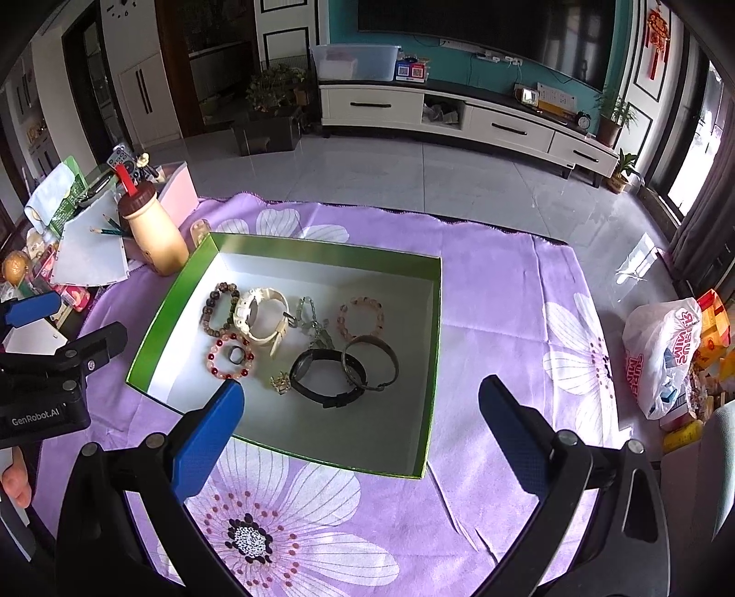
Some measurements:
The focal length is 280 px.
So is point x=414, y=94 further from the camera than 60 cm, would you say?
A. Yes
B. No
A. Yes
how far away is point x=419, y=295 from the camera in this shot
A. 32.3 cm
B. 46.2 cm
A. 32.3 cm
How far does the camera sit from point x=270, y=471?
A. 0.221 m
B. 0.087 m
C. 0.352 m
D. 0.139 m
A. 0.221 m
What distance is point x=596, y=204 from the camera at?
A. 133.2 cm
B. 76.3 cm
A. 133.2 cm
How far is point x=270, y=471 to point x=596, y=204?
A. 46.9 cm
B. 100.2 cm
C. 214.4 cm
C. 214.4 cm
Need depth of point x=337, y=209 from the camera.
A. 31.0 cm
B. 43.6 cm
B. 43.6 cm
